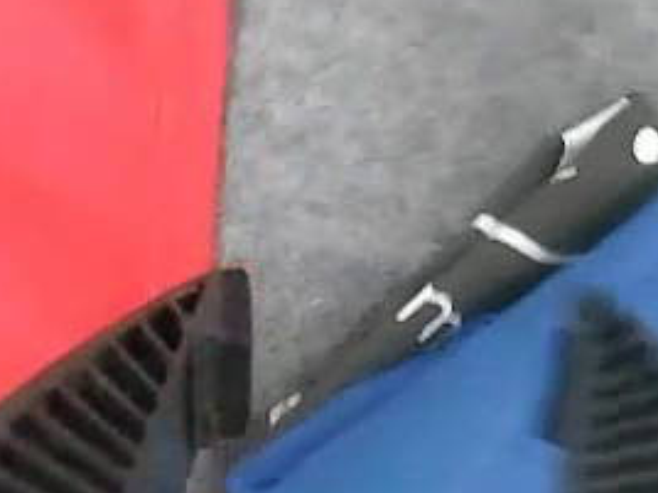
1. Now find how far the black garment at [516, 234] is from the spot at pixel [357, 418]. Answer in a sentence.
The estimated distance from the black garment at [516, 234] to the spot at pixel [357, 418] is 67 mm.
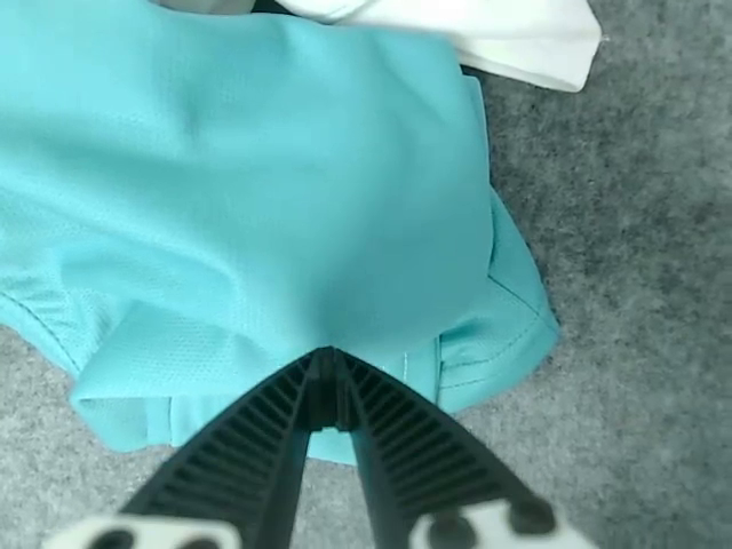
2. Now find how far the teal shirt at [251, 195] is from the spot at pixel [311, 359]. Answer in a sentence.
The estimated distance from the teal shirt at [251, 195] to the spot at pixel [311, 359] is 42 mm.
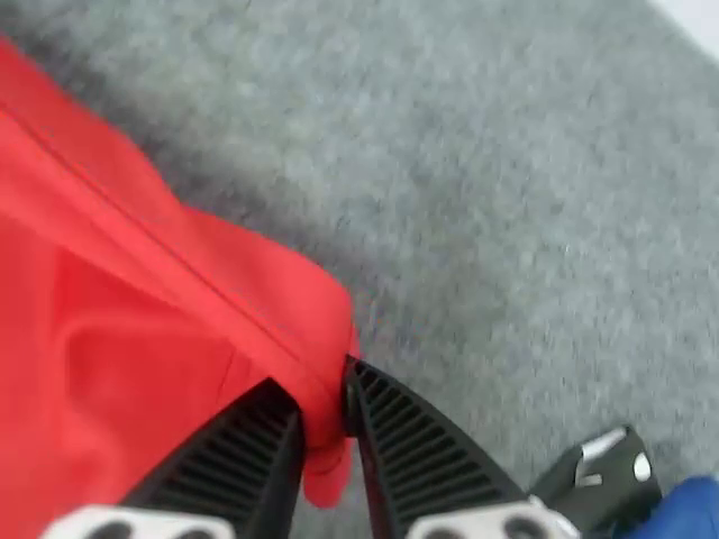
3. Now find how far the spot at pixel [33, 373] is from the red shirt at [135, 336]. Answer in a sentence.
The estimated distance from the spot at pixel [33, 373] to the red shirt at [135, 336] is 29 mm.
